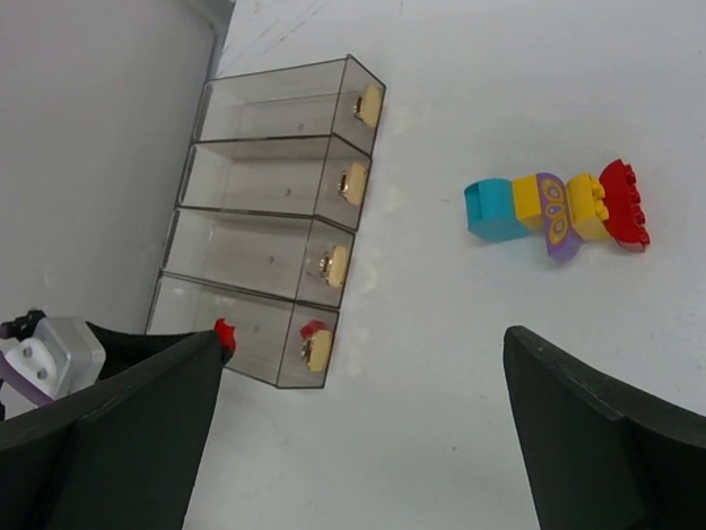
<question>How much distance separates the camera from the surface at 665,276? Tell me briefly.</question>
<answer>Close to 35.5 centimetres.</answer>
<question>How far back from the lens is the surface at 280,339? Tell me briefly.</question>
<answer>About 56.0 centimetres.</answer>
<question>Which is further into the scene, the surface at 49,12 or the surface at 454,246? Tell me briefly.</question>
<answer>the surface at 49,12</answer>
